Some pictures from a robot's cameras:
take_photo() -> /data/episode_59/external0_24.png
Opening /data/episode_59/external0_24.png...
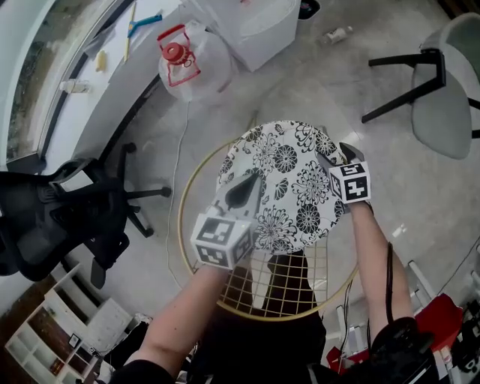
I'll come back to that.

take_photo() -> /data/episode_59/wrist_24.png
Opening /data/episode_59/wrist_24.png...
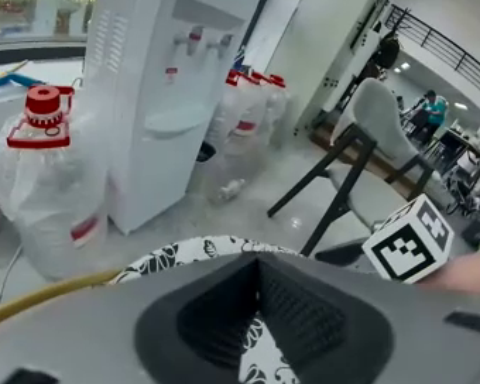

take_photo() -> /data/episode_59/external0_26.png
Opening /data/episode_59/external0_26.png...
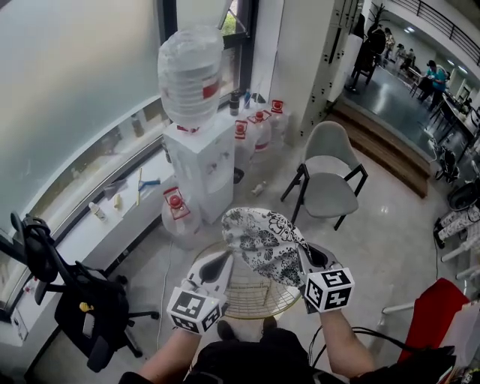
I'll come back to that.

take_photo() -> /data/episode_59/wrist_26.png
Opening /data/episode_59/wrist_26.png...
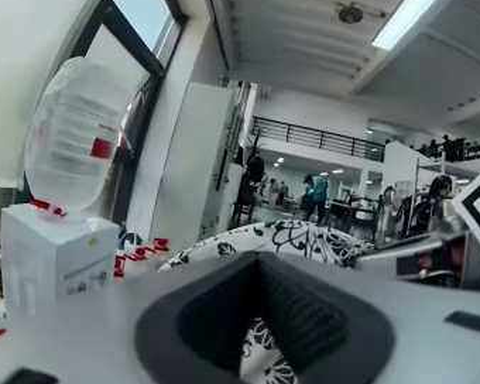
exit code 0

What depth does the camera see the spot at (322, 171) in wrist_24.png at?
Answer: 30.3in.
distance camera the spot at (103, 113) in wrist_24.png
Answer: 17.8in.
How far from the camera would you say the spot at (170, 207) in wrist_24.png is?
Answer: 34.7in.
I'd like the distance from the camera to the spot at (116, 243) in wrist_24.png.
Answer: 27.2in.
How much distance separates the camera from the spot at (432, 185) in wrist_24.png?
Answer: 83.6in.
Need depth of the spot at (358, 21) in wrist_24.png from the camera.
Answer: 39.2in.
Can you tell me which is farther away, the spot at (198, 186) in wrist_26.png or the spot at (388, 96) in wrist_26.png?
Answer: The spot at (388, 96) in wrist_26.png.
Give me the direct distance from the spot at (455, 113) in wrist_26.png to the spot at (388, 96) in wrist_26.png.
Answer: 52.4in.
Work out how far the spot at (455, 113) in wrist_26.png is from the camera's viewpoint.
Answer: 93.3in.
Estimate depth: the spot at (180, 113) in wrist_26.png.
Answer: 67.4in.
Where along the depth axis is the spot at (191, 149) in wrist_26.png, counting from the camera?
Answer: 67.6in.
